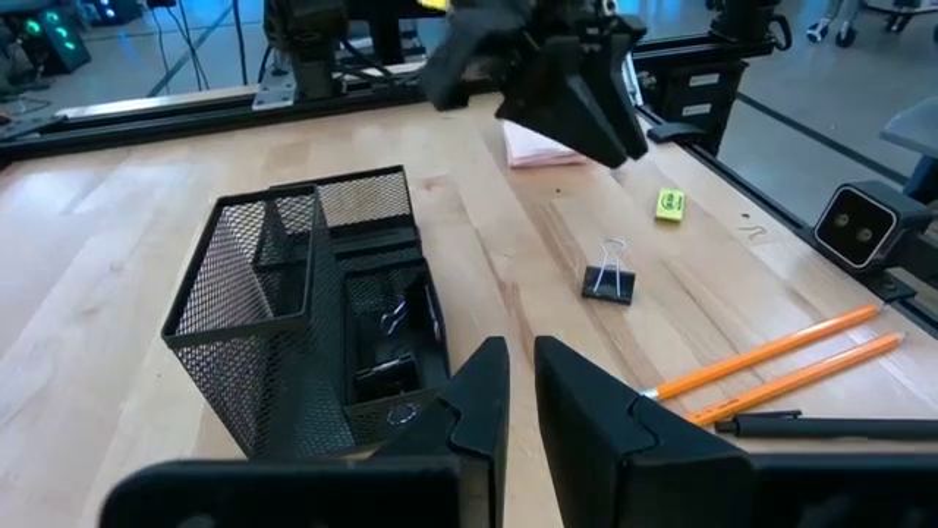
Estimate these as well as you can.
Q1. Between saying the organizer at [308, 270] is on the photo's right and saying it is on the photo's left, which is accurate, the first or the second?
[A] the second
[B] the first
A1. [A]

Q2. If you cut the picture in two and binned the half without the part of the organizer at [308, 270], which half, right or left, did you bin?
[A] left
[B] right
A2. [B]

